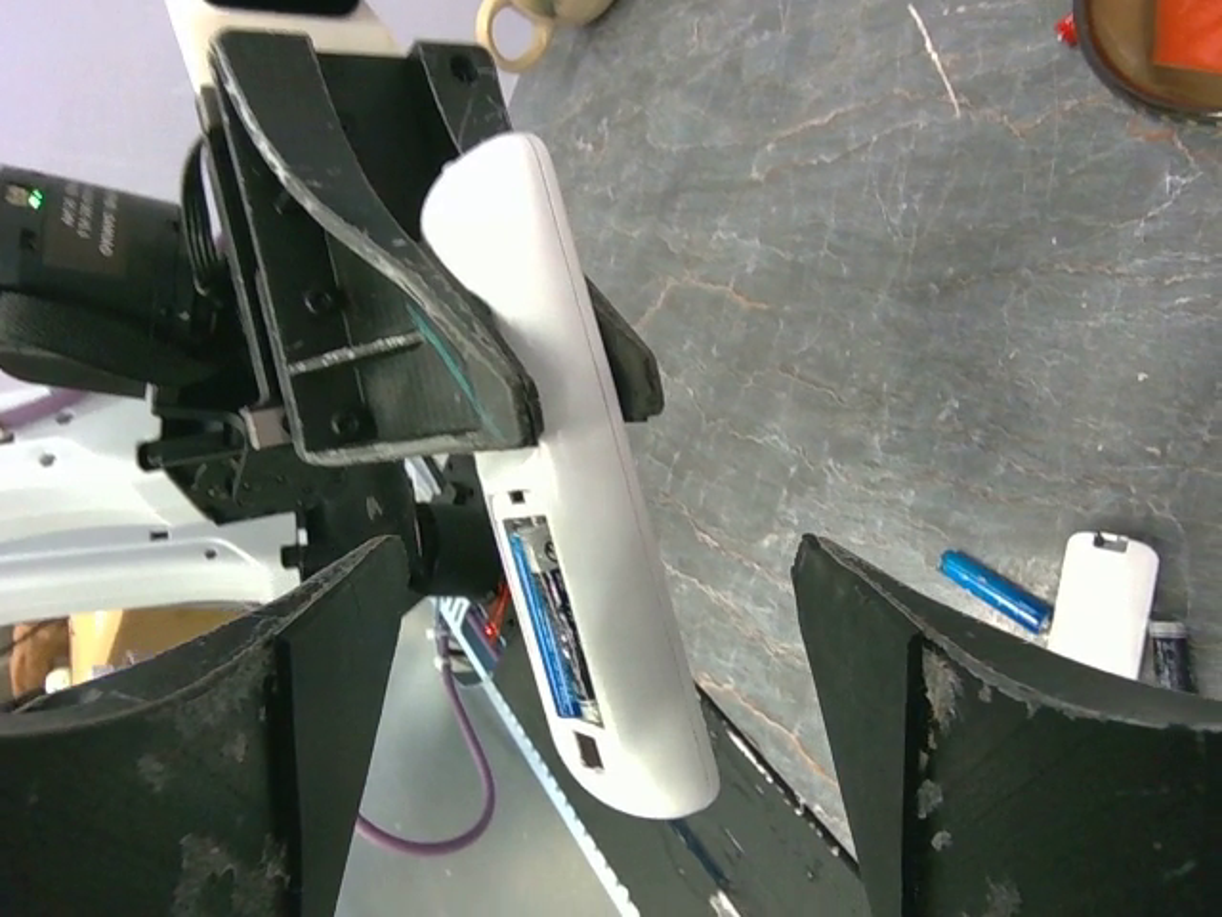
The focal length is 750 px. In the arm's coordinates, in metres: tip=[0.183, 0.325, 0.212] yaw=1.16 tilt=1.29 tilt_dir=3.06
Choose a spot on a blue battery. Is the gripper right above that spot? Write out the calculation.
Blue battery: pixel (993, 589)
Spot straight below the gripper: (596, 551)
Error right in the image ≈ 0.003 m
Error up in the image ≈ 0.001 m
Image right, in the arm's axes = (cos(yaw), sin(yaw)) = (cos(1.16), sin(1.16)) = (0.399, 0.917)
Image up, in the arm's axes = (-sin(yaw), cos(yaw)) = (-0.917, 0.399)
Move = error right × image right + error up × image up = 0.003 × (0.399, 0.917) + 0.001 × (-0.917, 0.399) = (0.000, 0.003) m
Goal = tip + move = (0.183, 0.325) + (0.000, 0.003) = (0.183, 0.328) m
Distance to move = √(0.000² + 0.003²) = 0.003 m
Lined up (within 0.02 m)? 0.003 < 0.02, so yes
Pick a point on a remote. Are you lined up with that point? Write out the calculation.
Remote: pixel (573, 478)
Spot straight below the gripper: (596, 551)
Error right in the image ≈ 0.006 m, after correcting for the viewing angle (in raw pixels, the point is left of the landing spot)
Error up in the image ≈ 0.012 m
Image right, in the arm's axes = (cos(yaw), sin(yaw)) = (cos(1.16), sin(1.16)) = (0.399, 0.917)
Image up, in the arm's axes = (-sin(yaw), cos(yaw)) = (-0.917, 0.399)
Move = error right × image right + error up × image up = 0.006 × (0.399, 0.917) + 0.012 × (-0.917, 0.399) = (-0.009, 0.010) m
Goal = tip + move = (0.183, 0.325) + (-0.009, 0.010) = (0.174, 0.335) m
Distance to move = √((-0.009)² + 0.010²) = 0.013 m
Lined up (within 0.02 m)? 0.013 < 0.02, so yes
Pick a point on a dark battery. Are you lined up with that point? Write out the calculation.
Dark battery: pixel (1169, 656)
Spot straight below the gripper: (596, 551)
Error right in the image ≈ 0.053 m
Error up in the image ≈ -0.024 m
Image right, in the arm's axes = (cos(yaw), sin(yaw)) = (cos(1.16), sin(1.16)) = (0.399, 0.917)
Image up, in the arm's axes = (-sin(yaw), cos(yaw)) = (-0.917, 0.399)
Move = error right × image right + error up × image up = 0.053 × (0.399, 0.917) + (-0.024) × (-0.917, 0.399) = (0.043, 0.039) m
Goal = tip + move = (0.183, 0.325) + (0.043, 0.039) = (0.226, 0.364) m
Distance to move = √(0.043² + 0.039²) = 0.058 m
Lined up (within 0.02 m)? 0.058 ≥ 0.02, so no
